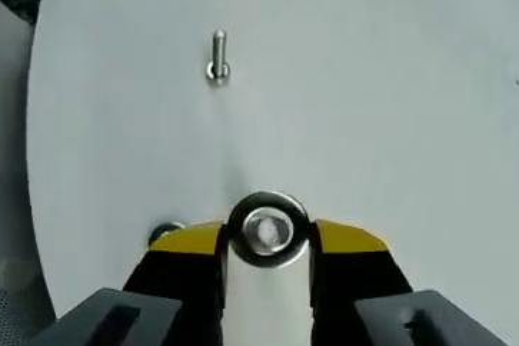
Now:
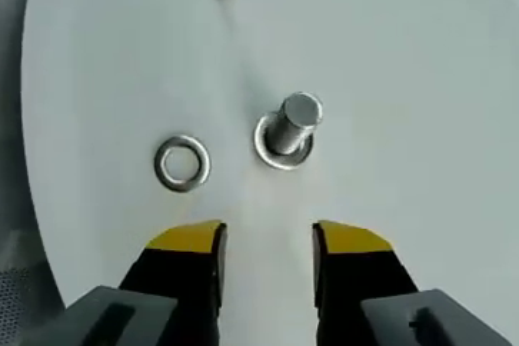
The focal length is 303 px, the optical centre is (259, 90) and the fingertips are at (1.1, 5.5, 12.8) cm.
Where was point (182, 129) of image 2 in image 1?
[173, 214]
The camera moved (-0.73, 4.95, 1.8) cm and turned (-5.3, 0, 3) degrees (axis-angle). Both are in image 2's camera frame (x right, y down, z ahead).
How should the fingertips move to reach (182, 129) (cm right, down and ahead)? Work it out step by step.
In image 1: (173, 214)
Lens distortion: too large to triangulate
Depth by eye ≈ 18.9 cm
Right of the camera ≈ -5.0 cm
Down from the camera ≈ 2.5 cm
Offset = (right, down, depth) − fingertips = (-5.0, 2.5, 18.9) − (1.1, 5.5, 12.8) = (-6.1, -3.0, 6.1) cm
Between the fingers? no
